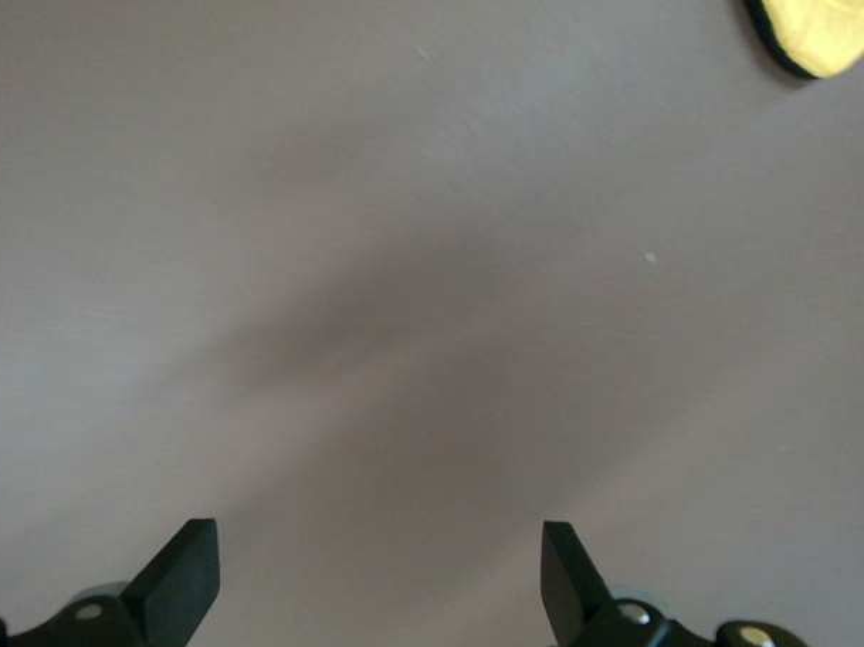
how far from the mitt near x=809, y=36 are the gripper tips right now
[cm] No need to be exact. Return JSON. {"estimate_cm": 39}
